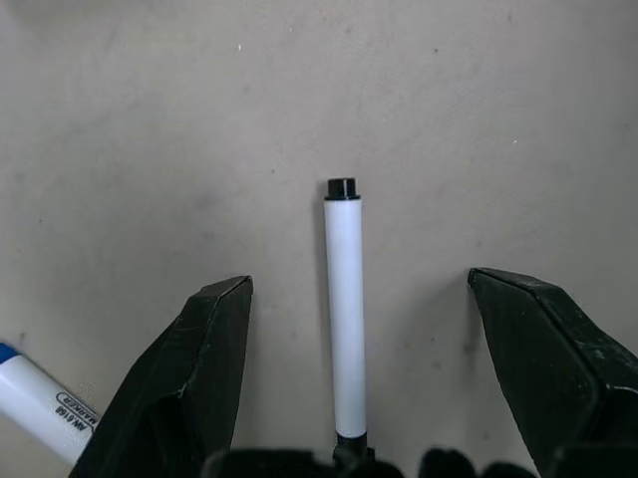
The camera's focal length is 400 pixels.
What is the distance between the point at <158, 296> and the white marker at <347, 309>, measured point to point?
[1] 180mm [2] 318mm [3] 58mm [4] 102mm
3
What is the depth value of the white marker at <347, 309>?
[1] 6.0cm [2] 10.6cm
2
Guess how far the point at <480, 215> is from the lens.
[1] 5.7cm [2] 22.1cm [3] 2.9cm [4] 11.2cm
4
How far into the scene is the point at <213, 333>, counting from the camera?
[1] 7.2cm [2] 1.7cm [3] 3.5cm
1
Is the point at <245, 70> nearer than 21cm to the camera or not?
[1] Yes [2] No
1
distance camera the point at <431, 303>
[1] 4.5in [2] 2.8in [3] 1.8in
1
